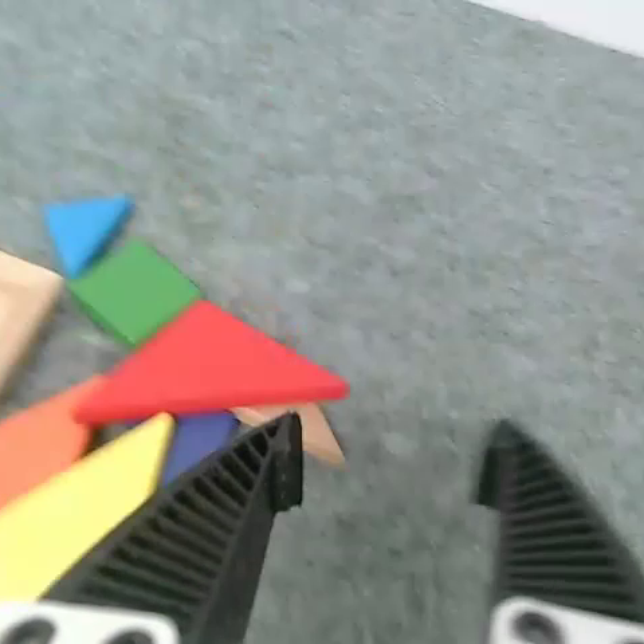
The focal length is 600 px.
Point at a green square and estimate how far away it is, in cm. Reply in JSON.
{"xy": [133, 291], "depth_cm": 22.1}
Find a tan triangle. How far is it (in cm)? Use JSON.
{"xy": [318, 436], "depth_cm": 22.1}
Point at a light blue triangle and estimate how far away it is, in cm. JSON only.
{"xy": [82, 227], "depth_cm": 22.8}
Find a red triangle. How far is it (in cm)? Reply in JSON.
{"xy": [208, 362], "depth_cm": 20.9}
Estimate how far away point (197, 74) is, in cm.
28.7
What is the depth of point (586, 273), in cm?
30.3
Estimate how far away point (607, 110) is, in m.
0.372
